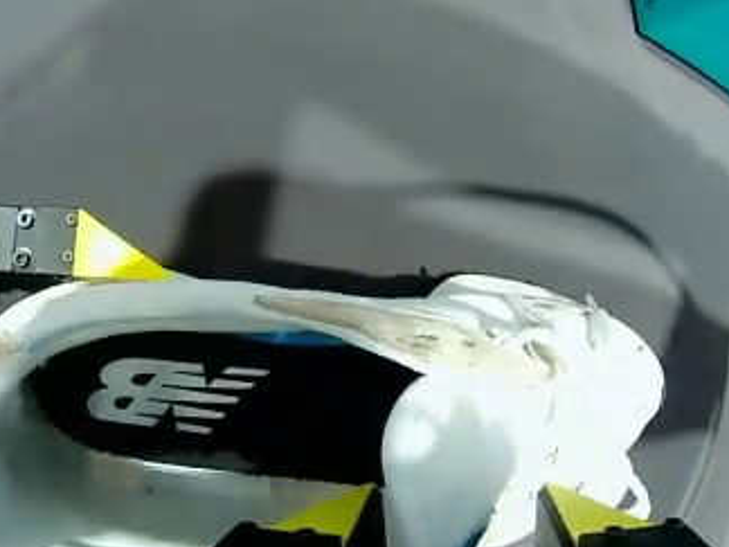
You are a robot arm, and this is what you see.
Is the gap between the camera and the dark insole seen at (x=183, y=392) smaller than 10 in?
Yep
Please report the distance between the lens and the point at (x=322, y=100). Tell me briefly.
Along the camera's viewing axis, the point at (x=322, y=100) is 21.0 cm out.
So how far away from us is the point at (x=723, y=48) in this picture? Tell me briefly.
Looking through the camera, the point at (x=723, y=48) is about 26.1 cm away.
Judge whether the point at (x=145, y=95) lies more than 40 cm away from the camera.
Nope
